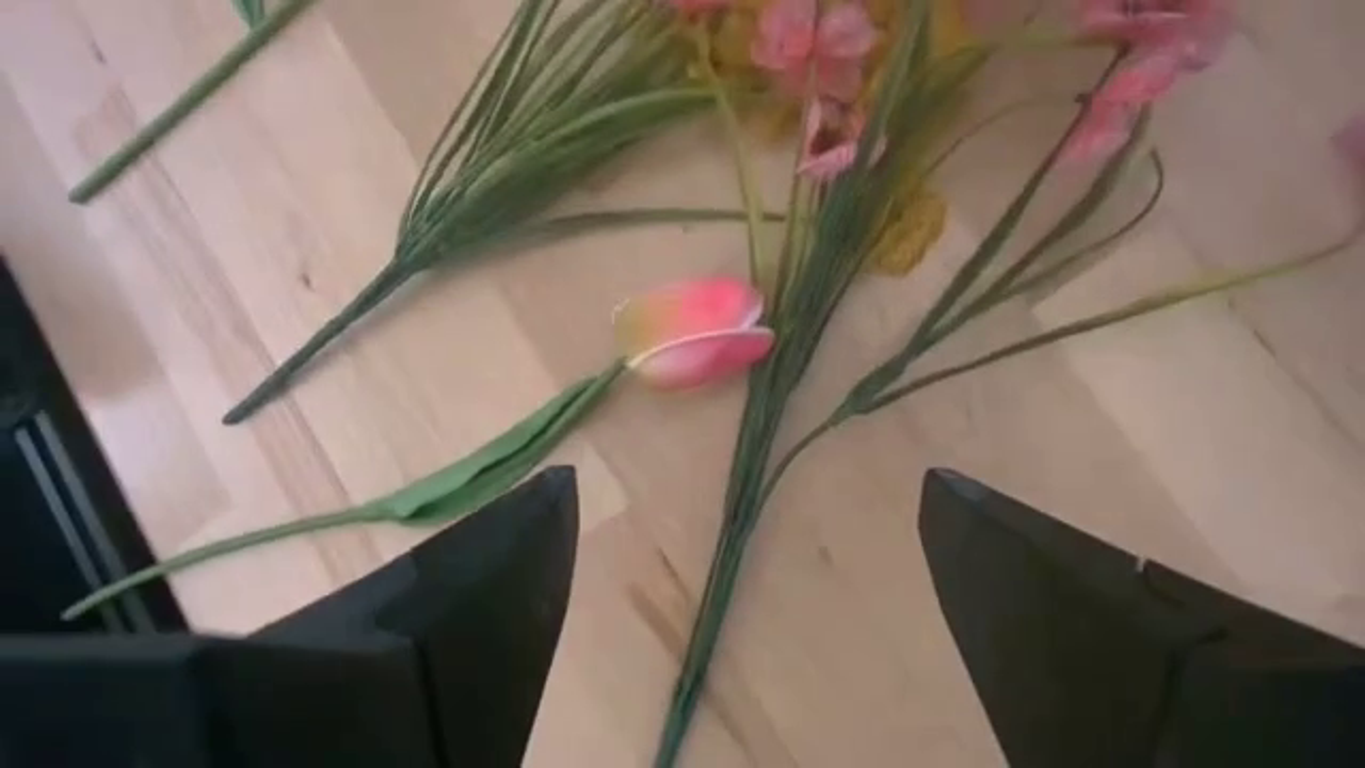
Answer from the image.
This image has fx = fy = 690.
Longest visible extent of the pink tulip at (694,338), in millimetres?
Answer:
43 mm
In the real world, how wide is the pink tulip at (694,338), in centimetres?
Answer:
3.0 cm
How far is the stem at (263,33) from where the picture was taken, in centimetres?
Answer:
26.9 cm
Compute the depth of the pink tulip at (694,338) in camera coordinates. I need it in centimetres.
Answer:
19.9 cm
